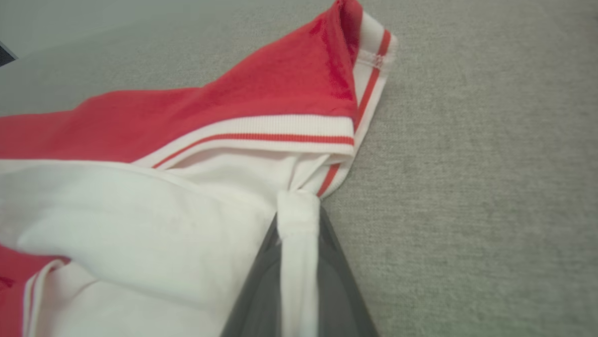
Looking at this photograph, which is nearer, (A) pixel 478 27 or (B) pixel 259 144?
(B) pixel 259 144

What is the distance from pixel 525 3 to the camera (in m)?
0.166

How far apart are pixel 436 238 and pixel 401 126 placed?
53 mm

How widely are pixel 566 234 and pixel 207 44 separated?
0.235m

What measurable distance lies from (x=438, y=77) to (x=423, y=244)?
0.091m

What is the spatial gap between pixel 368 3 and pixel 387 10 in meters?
0.022

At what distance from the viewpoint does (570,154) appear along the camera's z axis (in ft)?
0.308

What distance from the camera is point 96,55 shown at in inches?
9.75

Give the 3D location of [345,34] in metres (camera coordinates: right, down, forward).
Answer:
(0.019, -0.057, 0.109)

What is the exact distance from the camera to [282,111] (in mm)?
104

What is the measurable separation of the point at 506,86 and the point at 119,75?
260 millimetres

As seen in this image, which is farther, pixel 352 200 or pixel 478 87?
pixel 478 87

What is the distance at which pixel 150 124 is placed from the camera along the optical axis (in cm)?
12.5

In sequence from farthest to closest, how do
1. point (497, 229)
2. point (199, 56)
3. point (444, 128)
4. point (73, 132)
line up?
1. point (199, 56)
2. point (73, 132)
3. point (444, 128)
4. point (497, 229)

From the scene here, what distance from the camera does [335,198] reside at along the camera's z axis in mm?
99

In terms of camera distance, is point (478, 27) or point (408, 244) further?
point (478, 27)

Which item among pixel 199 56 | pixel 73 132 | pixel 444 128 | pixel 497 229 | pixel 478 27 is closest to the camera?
pixel 497 229

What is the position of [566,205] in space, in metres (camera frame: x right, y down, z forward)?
(0.093, 0.013, 0.083)

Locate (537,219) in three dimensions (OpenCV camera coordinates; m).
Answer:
(0.082, 0.017, 0.082)

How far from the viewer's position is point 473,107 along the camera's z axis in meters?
0.115

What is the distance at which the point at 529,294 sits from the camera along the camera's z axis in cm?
7.1

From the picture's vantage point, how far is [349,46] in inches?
4.37

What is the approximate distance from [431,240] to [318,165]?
0.156 feet
